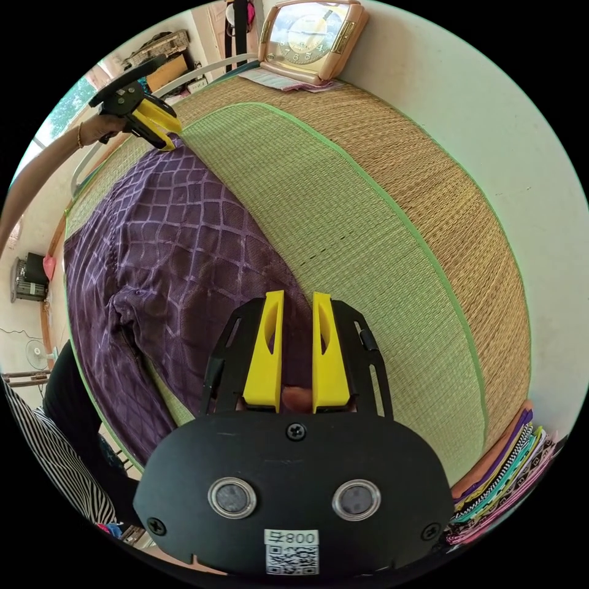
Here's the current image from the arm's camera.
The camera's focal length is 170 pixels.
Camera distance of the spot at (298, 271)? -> 16.4 centimetres
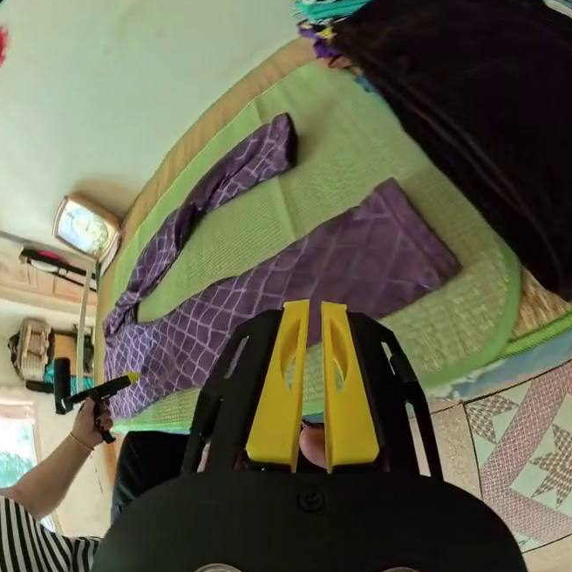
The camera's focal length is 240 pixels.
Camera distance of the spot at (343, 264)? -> 22.8 centimetres
